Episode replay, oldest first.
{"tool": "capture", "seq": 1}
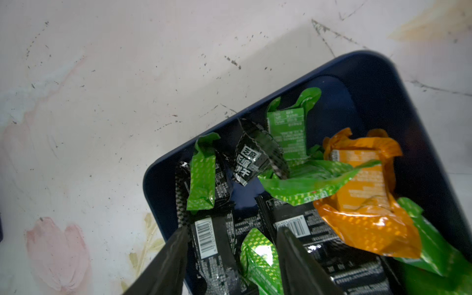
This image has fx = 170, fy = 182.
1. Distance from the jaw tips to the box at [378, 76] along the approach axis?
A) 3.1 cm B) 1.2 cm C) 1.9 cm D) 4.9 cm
D
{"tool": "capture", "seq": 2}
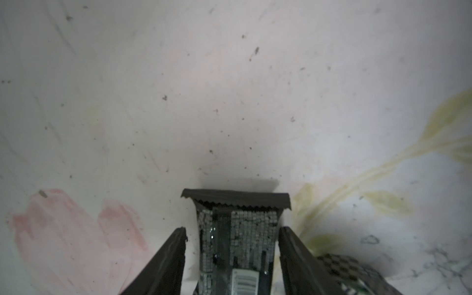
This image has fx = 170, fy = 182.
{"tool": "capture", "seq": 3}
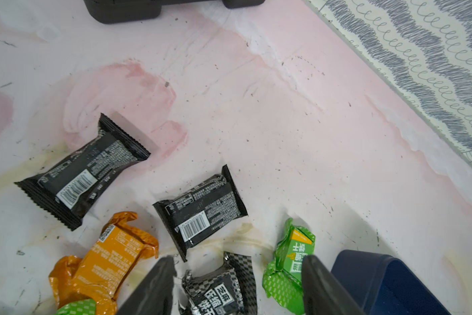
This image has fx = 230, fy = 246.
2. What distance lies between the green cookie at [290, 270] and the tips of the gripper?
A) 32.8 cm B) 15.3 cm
B
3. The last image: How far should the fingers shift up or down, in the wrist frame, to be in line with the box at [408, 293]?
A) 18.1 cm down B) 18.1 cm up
A
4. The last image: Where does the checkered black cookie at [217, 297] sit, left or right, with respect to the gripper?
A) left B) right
A
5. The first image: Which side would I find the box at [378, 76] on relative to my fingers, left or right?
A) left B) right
B
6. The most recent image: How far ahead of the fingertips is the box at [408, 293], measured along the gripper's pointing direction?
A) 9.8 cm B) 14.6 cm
A
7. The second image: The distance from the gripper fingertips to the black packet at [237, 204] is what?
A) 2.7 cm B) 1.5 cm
A
